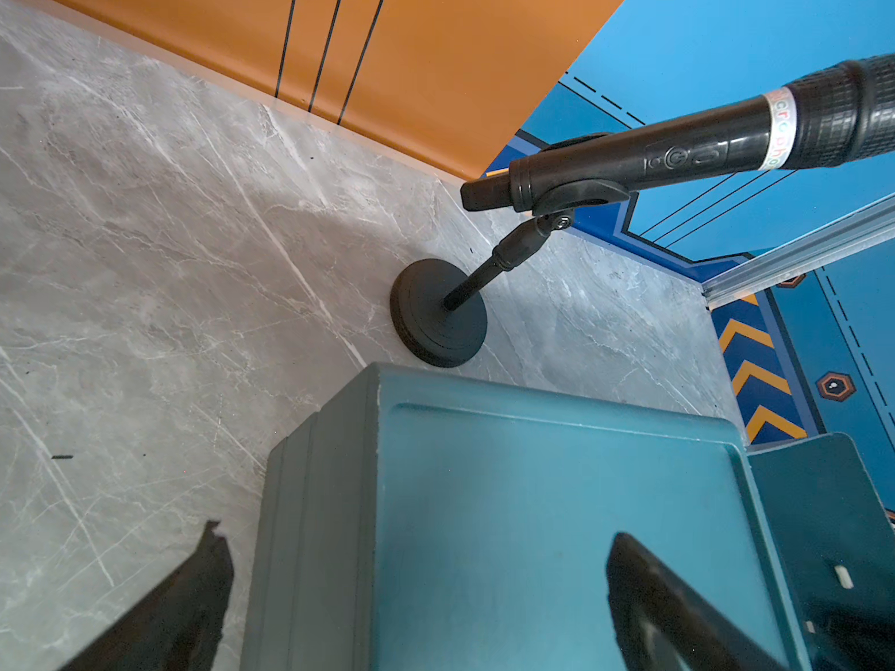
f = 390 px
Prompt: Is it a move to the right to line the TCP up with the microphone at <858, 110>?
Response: Yes

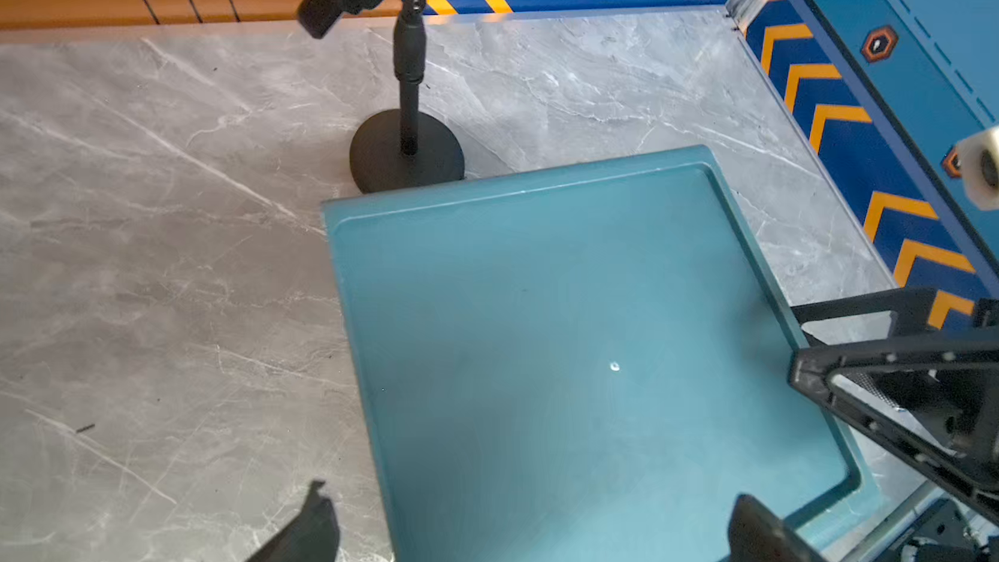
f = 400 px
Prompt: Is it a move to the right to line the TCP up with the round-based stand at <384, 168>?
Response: No

